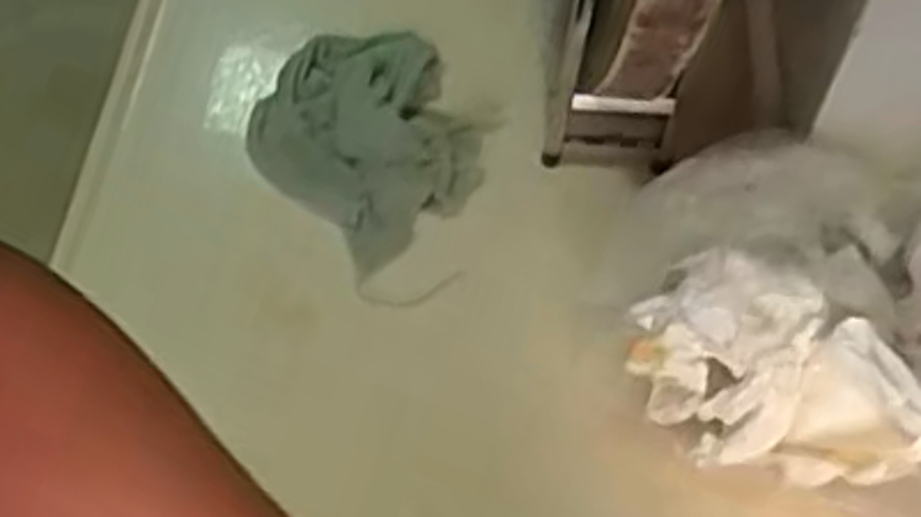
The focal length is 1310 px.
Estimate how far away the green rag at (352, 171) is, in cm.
82.6
